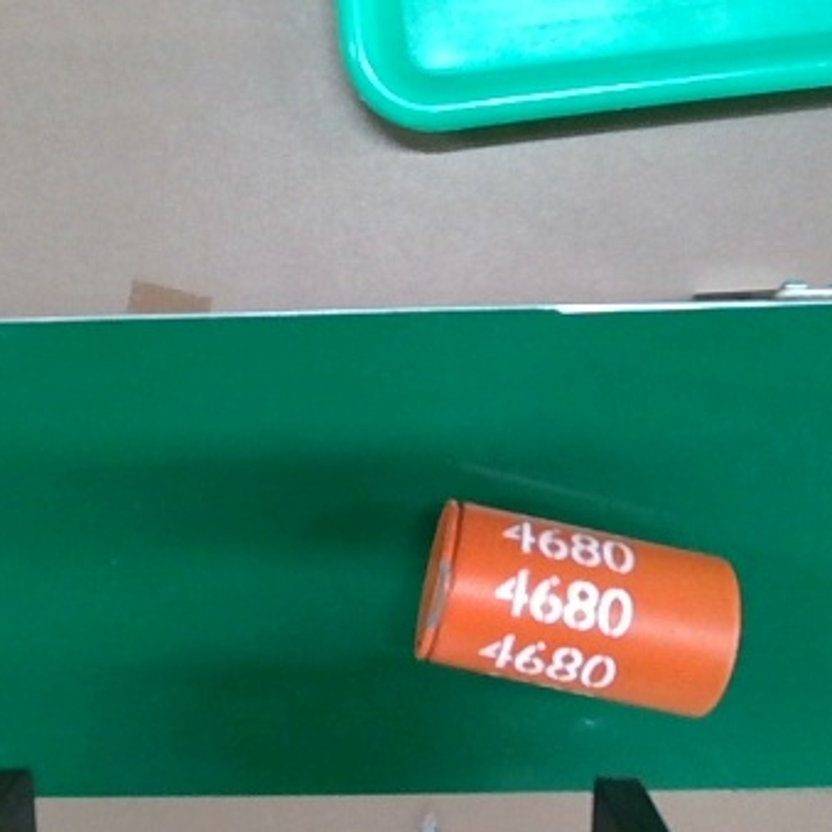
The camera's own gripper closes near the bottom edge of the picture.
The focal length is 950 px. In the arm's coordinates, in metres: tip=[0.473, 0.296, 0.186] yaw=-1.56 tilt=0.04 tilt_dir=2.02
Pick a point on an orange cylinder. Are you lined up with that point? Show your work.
Orange cylinder: pixel (555, 604)
Spot straight below the gripper: (359, 600)
Error right in the picture: about 0.052 m
Error up in the picture: about 0.010 m
Picture right, in the arm's axes = (cos(yaw), sin(yaw)) = (cos(-1.56), sin(-1.56)) = (0.011, -1.000)
Picture up, in the arm's axes = (-sin(yaw), cos(yaw)) = (1.000, 0.011)
Move = error right * picture right + error up * picture up = 0.052 * (0.011, -1.000) + 0.010 * (1.000, 0.011) = (0.011, -0.052) m
Target = tip + move = (0.473, 0.296) + (0.011, -0.052) = (0.484, 0.244) m
Length of the move = sqrt(0.011^2 + (-0.052)^2) = 0.053 m
Lined up (within 0.02 m)? 0.053 >= 0.02, so no
